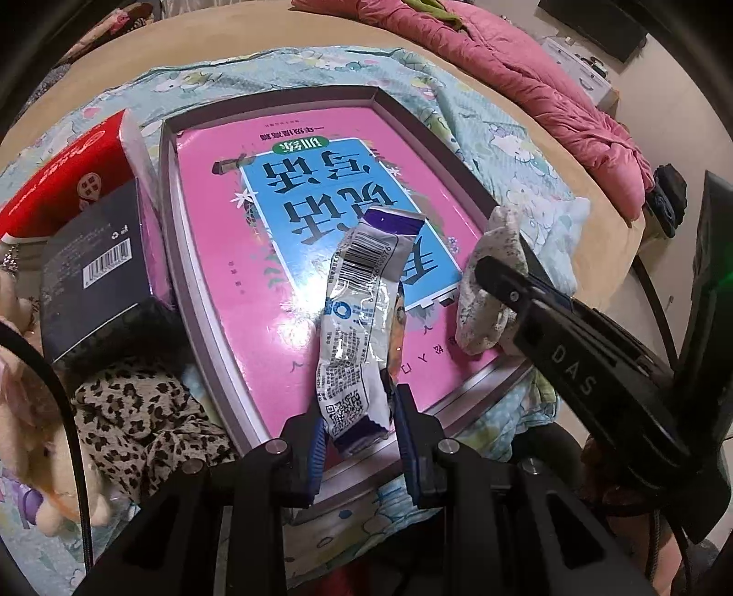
<question>Looking at this photo, would you say the shallow tray at (201, 321) is nearer to the camera than the spot at (449, 320)? Return a boolean.</question>
<answer>True</answer>
<question>Not the pixel distance, the real one: how far is the spot at (269, 244) from the shallow tray at (201, 321)? Tell me briefly.</question>
<answer>Close to 6.5 cm.</answer>
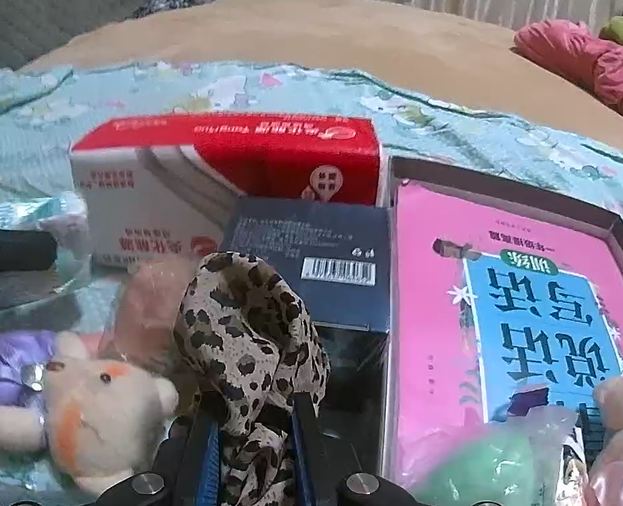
<question>Looking at this photo, would you say the leopard-print scarf at (254, 361) is nearer to the camera than the spot at (450, 322)? Return a boolean.</question>
<answer>True</answer>
<question>Not the pixel distance, the real one: how far is the spot at (152, 340) from the leopard-print scarf at (254, 361)? Tell me briefly.</question>
<answer>Close to 7.6 cm.</answer>
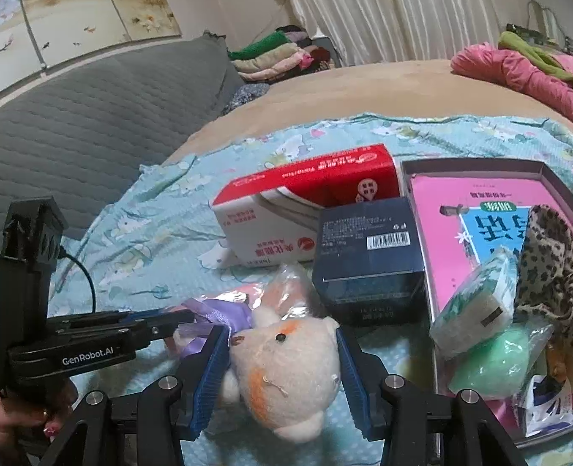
<question>Looking at this photo, would you say the pink book at (457, 211) is nearer to the camera than the tissue pack at (478, 308)? Return a boolean.</question>
<answer>False</answer>
<question>Not the pixel distance, the real one: how far is the pink book at (457, 211) from the tissue pack at (478, 308)? Tell me briefly.</question>
<answer>Close to 17.8 cm.</answer>
